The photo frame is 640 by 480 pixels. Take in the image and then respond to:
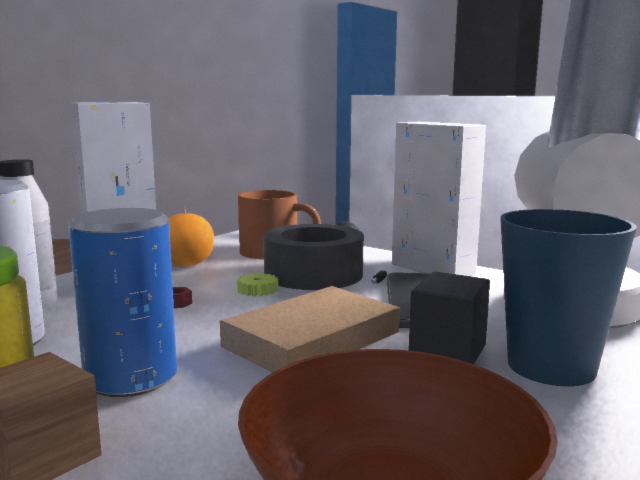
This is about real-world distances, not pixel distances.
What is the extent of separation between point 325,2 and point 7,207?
112.90 inches

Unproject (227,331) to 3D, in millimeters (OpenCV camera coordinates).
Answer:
(-75, 74, 495)

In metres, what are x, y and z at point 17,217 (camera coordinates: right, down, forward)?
(-0.235, -0.017, 0.476)

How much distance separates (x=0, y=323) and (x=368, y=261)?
1.577ft

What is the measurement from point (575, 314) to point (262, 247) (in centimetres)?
42.9

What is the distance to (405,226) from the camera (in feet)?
2.384

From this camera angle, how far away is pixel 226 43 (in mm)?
3145

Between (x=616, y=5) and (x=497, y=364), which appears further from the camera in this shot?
(x=616, y=5)

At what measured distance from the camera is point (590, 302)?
0.419m

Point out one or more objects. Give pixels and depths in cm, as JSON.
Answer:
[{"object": "cup", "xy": [561, 290], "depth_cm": 41.8}, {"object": "can", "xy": [124, 299], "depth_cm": 40.4}]

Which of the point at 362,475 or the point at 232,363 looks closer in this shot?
the point at 362,475

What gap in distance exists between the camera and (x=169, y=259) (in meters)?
0.430

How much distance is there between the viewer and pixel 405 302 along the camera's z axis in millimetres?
592

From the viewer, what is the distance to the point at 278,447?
328mm

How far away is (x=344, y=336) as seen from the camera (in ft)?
1.598

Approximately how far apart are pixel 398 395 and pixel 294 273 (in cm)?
29.2

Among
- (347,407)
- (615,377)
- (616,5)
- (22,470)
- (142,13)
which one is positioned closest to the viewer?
(22,470)

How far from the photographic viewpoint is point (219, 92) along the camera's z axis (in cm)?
320.4
